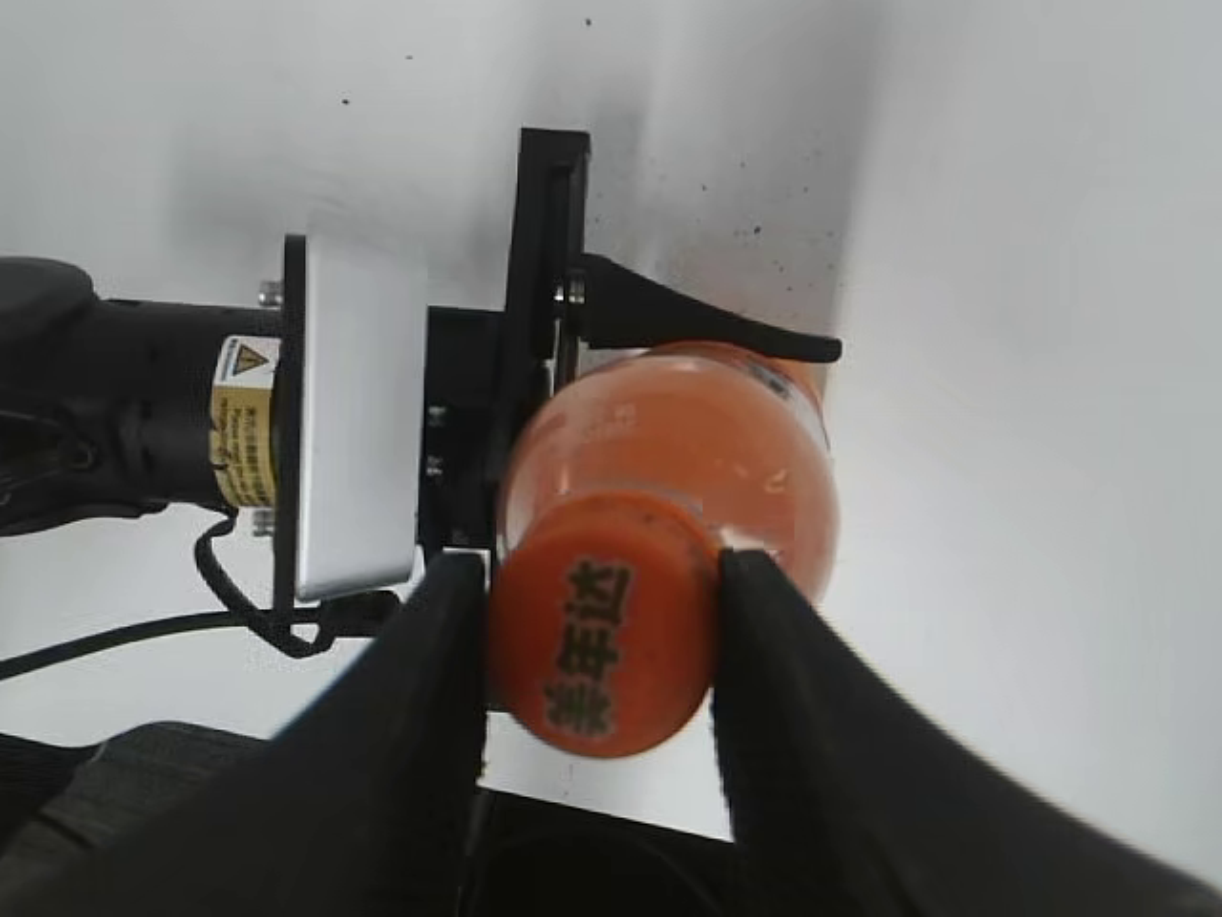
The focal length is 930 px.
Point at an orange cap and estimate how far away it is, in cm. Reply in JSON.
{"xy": [604, 597], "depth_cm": 10.7}
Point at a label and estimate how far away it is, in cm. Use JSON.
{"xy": [239, 440], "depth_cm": 22.8}
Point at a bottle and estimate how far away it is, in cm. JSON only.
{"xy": [680, 453], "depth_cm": 14.2}
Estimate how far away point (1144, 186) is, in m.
0.306
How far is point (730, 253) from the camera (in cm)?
33.8
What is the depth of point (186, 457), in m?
0.231
